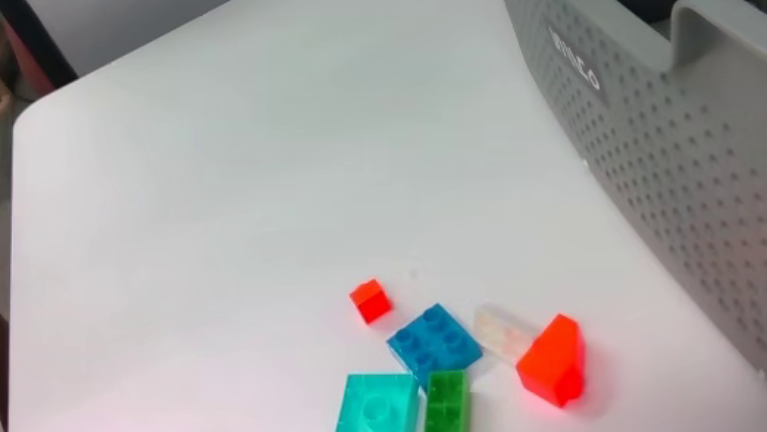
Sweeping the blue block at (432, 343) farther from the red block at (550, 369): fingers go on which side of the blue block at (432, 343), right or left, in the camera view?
Right.
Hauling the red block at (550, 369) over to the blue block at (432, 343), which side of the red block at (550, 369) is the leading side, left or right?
Left.
